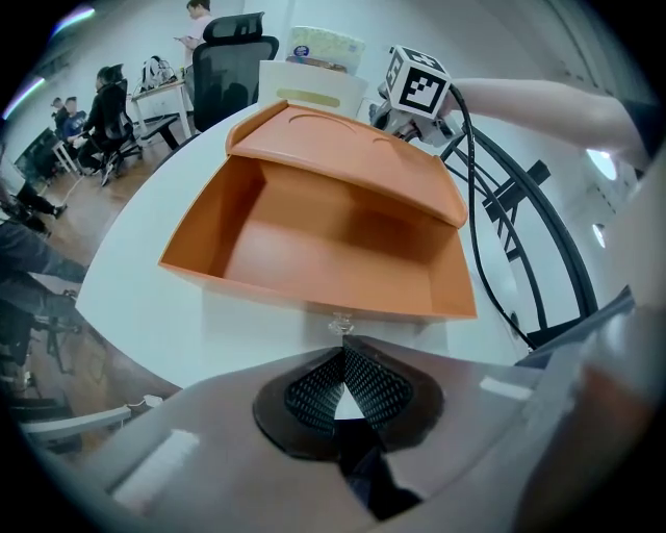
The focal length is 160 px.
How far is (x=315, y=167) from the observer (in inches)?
4.57

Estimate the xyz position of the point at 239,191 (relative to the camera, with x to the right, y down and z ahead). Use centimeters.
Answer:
(-10.7, -8.1, 14.8)

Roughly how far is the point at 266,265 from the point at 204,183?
5.76 inches

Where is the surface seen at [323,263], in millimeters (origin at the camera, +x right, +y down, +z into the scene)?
(-14, 0, 160)

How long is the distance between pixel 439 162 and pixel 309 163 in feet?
0.664

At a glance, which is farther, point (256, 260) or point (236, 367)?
point (256, 260)

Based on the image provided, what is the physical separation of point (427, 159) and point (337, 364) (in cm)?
27.4

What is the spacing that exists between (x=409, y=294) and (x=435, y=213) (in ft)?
0.307

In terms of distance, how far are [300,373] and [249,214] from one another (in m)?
0.164

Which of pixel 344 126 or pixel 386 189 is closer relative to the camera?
pixel 386 189

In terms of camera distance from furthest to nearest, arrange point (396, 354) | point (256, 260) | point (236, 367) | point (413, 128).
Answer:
point (413, 128), point (256, 260), point (236, 367), point (396, 354)

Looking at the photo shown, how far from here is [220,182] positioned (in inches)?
4.15

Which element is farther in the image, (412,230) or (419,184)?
(412,230)

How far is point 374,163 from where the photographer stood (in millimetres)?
139

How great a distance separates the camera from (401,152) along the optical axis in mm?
173

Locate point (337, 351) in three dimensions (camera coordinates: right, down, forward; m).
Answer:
(0.001, 0.057, 0.094)

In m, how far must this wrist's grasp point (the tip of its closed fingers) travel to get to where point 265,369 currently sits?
0.062

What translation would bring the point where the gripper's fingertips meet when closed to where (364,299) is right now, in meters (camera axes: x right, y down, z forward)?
(0.021, -0.018, 0.047)

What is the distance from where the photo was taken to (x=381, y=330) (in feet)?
0.507

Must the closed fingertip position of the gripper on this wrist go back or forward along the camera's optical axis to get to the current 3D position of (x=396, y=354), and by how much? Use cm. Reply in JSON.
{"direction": "back", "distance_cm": 3.6}

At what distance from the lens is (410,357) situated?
0.069 metres

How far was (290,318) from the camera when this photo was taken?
0.136m

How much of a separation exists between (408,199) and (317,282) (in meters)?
0.117

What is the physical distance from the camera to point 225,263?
13.4cm

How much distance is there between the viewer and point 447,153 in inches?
40.33

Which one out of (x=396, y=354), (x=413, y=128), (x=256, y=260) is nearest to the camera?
(x=396, y=354)

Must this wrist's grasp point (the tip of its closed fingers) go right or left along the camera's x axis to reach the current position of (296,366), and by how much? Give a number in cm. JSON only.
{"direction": "left", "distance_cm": 2.9}
